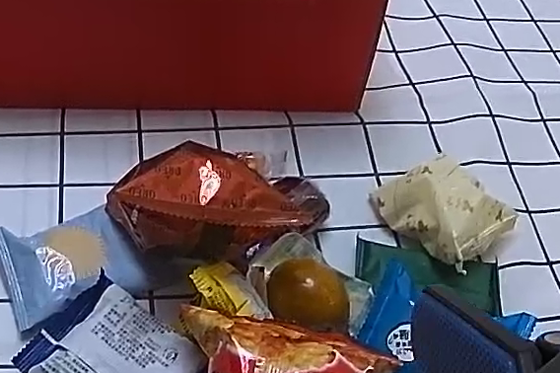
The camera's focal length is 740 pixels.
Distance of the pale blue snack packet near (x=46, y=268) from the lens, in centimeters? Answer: Roughly 36.7 cm
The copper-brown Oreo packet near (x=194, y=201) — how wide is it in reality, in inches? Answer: Roughly 2.0 in
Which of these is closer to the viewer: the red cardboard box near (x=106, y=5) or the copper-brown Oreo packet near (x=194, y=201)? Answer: The copper-brown Oreo packet
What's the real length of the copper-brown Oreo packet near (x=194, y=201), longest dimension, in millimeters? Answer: Roughly 96 mm
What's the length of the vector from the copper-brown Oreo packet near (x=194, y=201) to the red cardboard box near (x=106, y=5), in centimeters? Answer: Roughly 13.6 cm
